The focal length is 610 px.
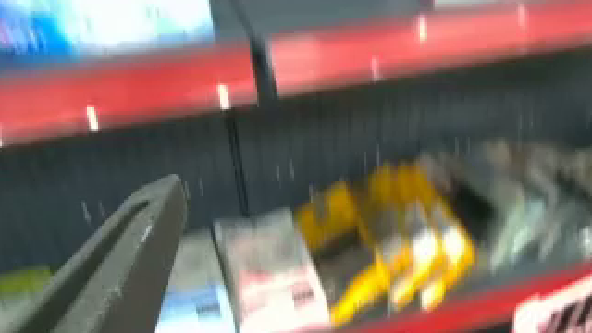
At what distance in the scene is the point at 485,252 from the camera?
805 mm

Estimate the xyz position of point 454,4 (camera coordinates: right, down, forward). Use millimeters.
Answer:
(147, -148, 564)

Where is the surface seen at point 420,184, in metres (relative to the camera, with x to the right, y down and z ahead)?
(0.189, 0.028, 0.906)

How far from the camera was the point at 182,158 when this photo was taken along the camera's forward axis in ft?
2.908

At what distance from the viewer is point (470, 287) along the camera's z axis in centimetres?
79.7

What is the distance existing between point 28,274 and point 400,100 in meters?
0.593

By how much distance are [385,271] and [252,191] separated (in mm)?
257

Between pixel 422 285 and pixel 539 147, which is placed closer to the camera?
pixel 422 285

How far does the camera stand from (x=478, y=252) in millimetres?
806

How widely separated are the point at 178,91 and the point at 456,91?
55.3cm

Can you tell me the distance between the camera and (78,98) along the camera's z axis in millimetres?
504

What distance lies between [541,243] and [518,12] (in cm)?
39.7

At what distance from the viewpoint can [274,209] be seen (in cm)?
97.3

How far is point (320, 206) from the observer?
93.4 cm

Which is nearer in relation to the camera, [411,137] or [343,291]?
[343,291]

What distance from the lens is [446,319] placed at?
2.595 feet

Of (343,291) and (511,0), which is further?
(343,291)
